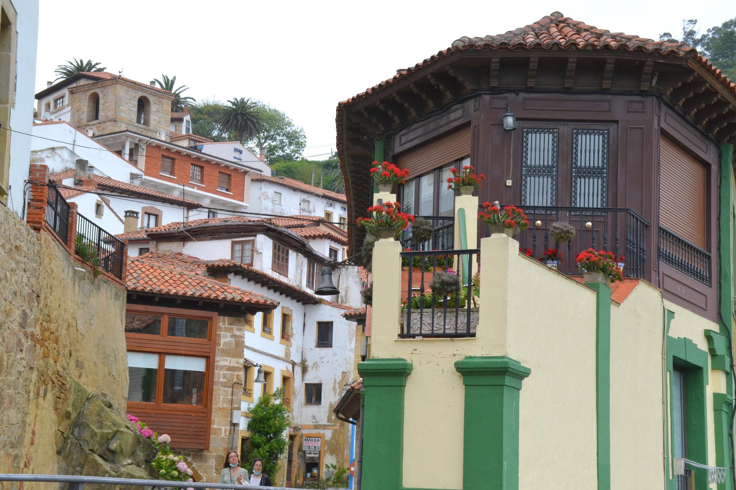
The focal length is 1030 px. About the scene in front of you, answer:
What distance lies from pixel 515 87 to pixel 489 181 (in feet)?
4.67

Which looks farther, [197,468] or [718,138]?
[197,468]

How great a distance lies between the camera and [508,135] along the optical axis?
14836 millimetres

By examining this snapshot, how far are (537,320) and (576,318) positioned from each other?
108 centimetres

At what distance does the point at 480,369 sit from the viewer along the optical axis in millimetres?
10344

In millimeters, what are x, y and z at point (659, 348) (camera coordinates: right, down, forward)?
(3994, 1416, 14055)

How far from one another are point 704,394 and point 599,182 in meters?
3.59

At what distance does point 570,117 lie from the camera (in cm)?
1488

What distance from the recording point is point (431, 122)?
15.9 metres

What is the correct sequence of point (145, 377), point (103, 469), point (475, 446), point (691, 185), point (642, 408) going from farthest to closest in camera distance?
point (145, 377) > point (103, 469) > point (691, 185) > point (642, 408) > point (475, 446)

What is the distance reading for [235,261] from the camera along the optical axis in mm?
43875

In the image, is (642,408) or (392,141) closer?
(642,408)

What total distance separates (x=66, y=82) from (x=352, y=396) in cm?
5995

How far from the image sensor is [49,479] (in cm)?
613

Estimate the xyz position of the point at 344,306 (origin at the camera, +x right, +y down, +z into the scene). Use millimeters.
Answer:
(-1113, 2899, 48125)

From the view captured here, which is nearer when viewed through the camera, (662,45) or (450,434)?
(450,434)

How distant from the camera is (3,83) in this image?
53.9 feet

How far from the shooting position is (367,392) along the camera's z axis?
35.4 ft

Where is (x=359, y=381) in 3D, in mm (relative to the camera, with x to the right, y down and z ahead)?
(-176, 2787, 20891)

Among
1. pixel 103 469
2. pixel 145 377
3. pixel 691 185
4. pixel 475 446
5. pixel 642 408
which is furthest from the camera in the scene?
pixel 145 377

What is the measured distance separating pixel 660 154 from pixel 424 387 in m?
6.29

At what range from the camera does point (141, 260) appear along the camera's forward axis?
35.4 metres

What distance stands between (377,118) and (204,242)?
95.7 feet
